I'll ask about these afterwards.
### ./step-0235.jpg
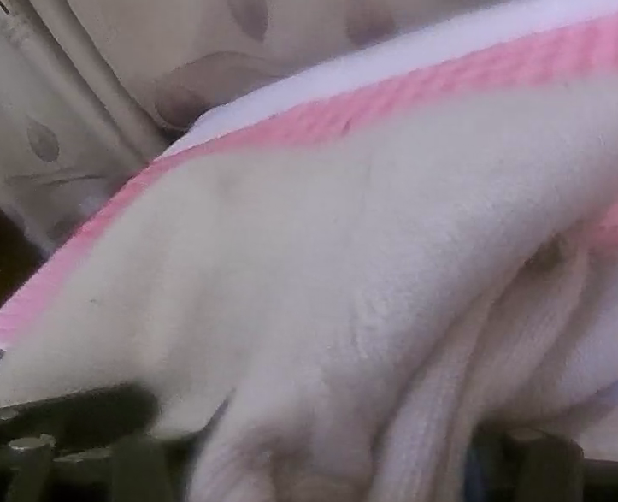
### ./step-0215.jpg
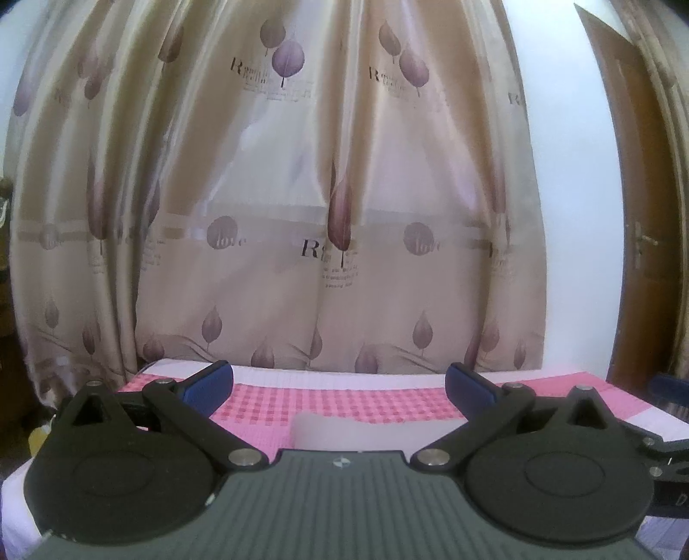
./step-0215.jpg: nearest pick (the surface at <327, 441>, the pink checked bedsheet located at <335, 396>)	the surface at <327, 441>
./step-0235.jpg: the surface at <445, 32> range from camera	51.5 cm
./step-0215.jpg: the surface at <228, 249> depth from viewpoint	68.9 cm
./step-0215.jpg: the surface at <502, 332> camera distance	72.6 cm
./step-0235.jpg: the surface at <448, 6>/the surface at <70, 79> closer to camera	the surface at <448, 6>
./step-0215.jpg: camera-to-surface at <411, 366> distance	76.2 cm
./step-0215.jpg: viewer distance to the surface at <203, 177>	63.7 cm
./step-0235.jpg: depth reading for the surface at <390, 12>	57.5 cm
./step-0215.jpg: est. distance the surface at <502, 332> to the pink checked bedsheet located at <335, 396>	44.4 cm
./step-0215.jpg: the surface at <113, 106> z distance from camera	53.9 cm
